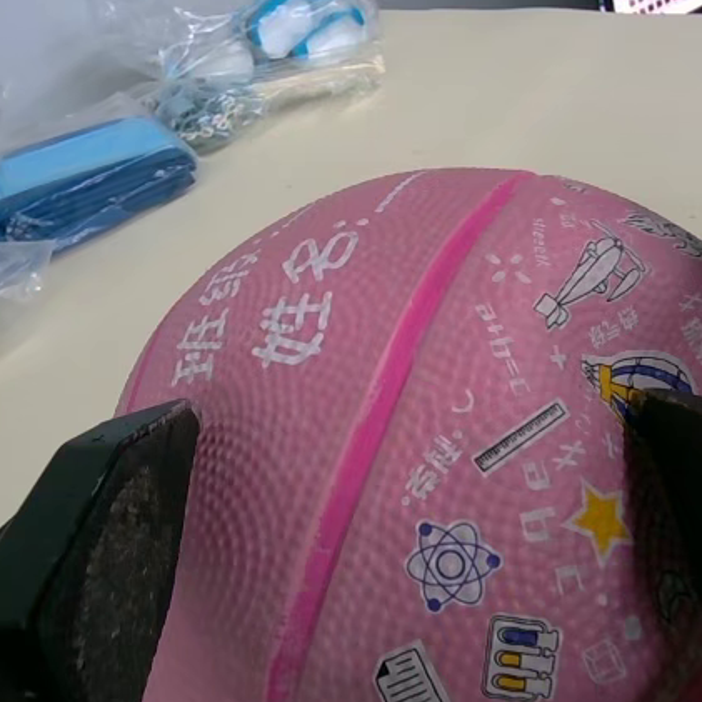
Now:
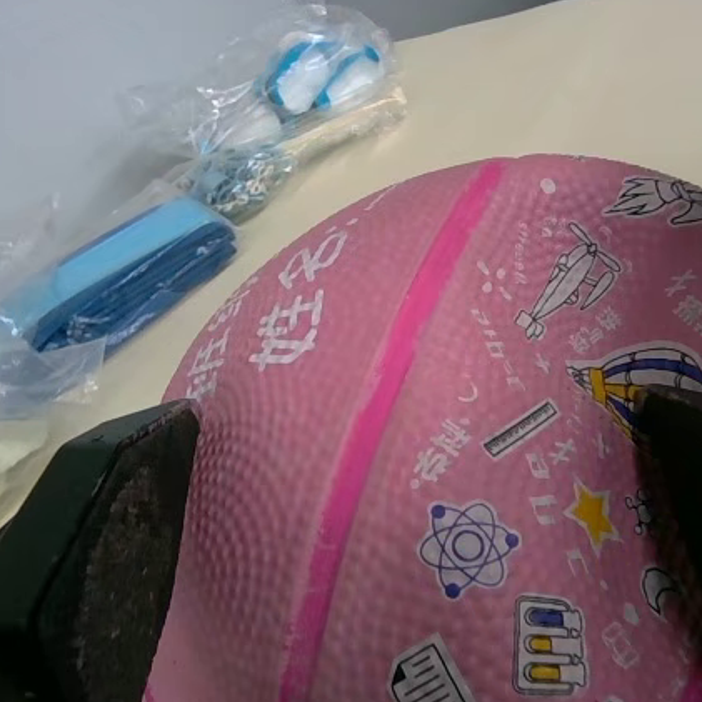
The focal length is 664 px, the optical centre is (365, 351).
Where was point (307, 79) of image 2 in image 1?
[289, 25]
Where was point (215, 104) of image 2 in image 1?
[191, 29]
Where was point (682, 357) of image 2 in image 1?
moved
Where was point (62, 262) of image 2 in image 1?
[9, 156]
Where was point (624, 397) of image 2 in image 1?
moved
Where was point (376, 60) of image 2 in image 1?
[360, 23]
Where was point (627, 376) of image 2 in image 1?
moved
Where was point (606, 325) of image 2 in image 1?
moved
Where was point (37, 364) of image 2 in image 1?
out of view
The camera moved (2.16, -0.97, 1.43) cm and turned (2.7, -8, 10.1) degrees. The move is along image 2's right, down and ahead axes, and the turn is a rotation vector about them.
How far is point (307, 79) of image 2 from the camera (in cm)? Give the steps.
In image 1: (289, 25)
Lens distortion: small
With the camera's turn undone = (289, 25) rotated by (-2.7, 8, -10.1) degrees = (331, 76)
Disparity in x = 331 - 307 = 24 px
Pixels from centre = 331 - 365 = -34 px
Depth = (focal length * move right - pixels from centre * move ahead) / disparity = (664 * 2.16 - (-34) * 1.43) / 24 = (1434.24 - (-48.62)) / 24 = 1482.86 / 24 = 61.8 cm
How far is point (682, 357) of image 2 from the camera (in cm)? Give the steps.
In image 1: it moved, so can't triangulate
Depth by eye ~ 10.2 cm
